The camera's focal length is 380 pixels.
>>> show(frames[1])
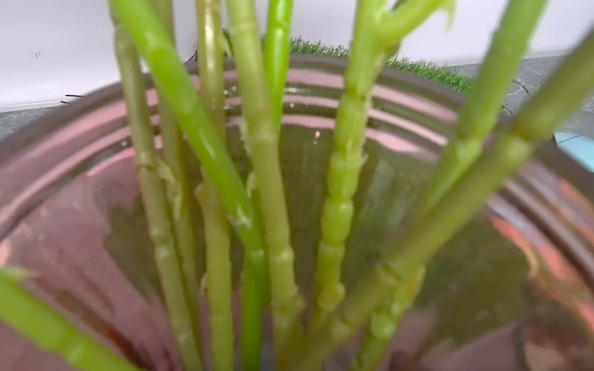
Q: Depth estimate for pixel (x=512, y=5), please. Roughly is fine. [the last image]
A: 6 cm
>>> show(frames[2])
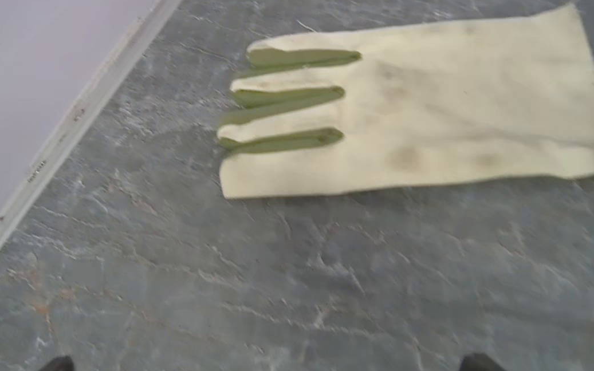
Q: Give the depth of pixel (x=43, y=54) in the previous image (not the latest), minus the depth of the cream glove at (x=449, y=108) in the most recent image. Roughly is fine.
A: 13 cm
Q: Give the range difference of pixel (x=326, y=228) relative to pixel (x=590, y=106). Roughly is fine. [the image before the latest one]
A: -41 cm
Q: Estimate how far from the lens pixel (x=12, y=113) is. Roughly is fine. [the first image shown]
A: 38 cm
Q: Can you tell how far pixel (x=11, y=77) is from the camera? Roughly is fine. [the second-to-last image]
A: 39 cm
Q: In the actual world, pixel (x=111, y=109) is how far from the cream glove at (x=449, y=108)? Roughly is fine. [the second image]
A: 25 cm
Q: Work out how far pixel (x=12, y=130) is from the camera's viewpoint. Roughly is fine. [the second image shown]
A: 29 cm
